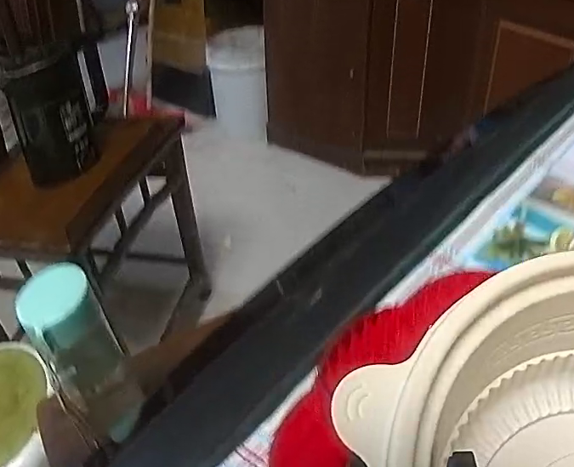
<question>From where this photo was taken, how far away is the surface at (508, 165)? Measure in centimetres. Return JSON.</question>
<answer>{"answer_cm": 34.6}</answer>
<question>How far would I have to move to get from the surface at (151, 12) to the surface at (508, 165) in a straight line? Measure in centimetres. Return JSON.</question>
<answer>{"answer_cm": 196.1}</answer>
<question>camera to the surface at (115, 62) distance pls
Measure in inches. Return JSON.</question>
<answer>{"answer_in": 105.5}</answer>
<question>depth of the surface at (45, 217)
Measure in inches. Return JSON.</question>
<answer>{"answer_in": 31.9}</answer>
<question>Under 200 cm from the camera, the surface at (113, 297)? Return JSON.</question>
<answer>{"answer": true}</answer>
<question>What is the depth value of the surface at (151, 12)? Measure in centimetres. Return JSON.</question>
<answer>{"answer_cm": 195.5}</answer>
